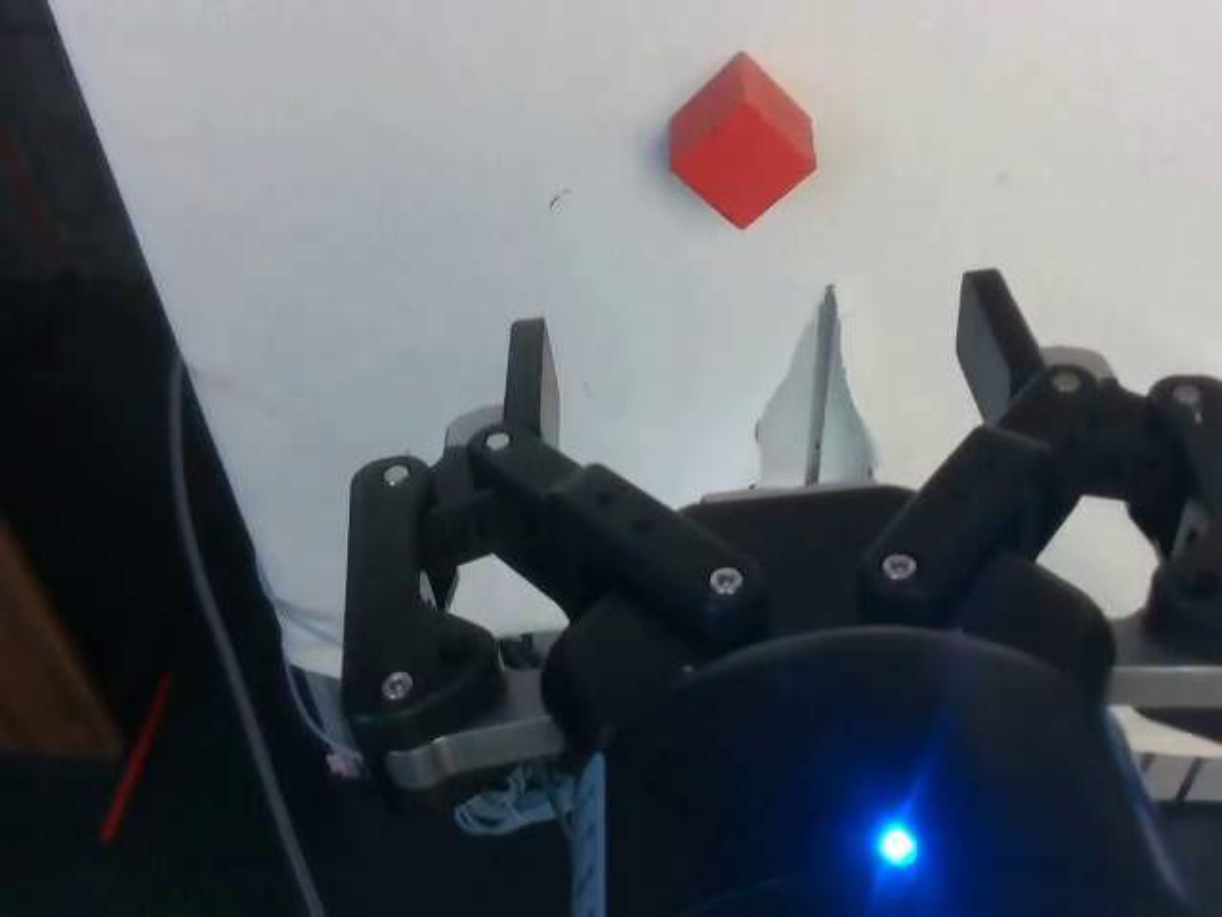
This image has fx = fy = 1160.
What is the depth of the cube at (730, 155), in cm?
55.4
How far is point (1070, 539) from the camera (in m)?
0.758
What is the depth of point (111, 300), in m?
1.595
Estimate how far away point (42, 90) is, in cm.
143.9
